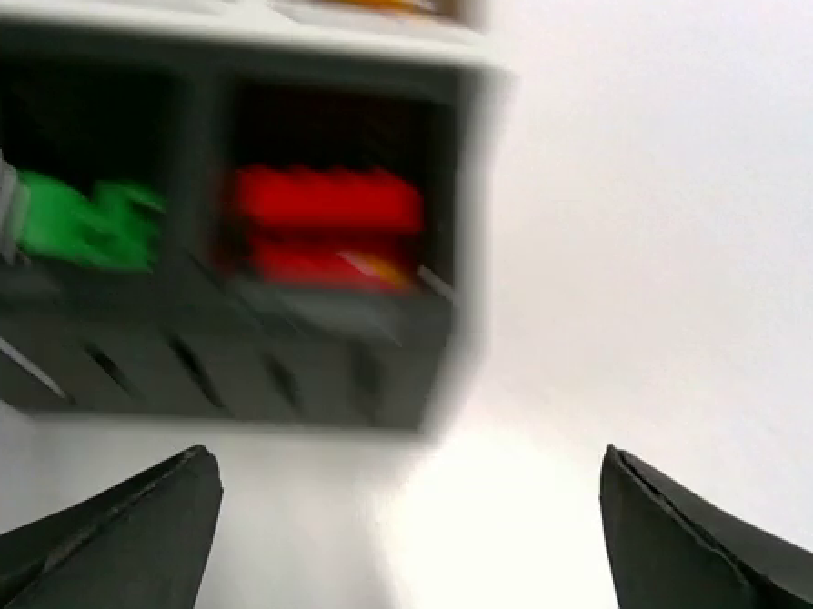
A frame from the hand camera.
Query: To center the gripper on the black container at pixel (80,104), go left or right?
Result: Left.
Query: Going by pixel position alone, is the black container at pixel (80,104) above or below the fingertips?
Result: Above.
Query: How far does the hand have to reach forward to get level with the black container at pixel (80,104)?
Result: 16.9 centimeters.
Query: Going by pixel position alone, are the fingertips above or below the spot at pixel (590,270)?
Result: Below.
